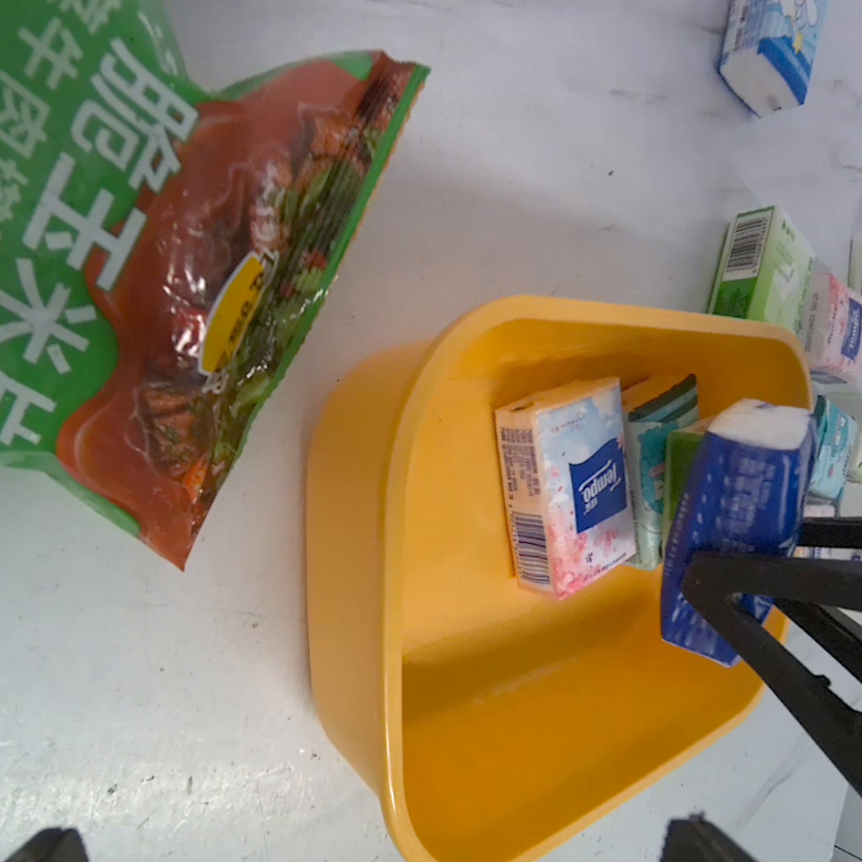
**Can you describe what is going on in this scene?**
A black gripper is holding a dark blue packet over a yellow bin that already has some small packets inside. The bin sits on a pale, marble-like surface, with more small packets scattered on the right. A large green and red food bag with Chinese writing lies at the upper left.

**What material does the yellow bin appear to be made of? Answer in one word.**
Plastic

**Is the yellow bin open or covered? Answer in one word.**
Open

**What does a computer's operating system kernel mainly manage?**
Hardware and system resources

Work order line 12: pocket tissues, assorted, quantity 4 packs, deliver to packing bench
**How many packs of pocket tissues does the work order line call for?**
The work order line calls for 4 packs.

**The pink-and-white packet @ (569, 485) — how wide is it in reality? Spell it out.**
Fifty-one millimetres.

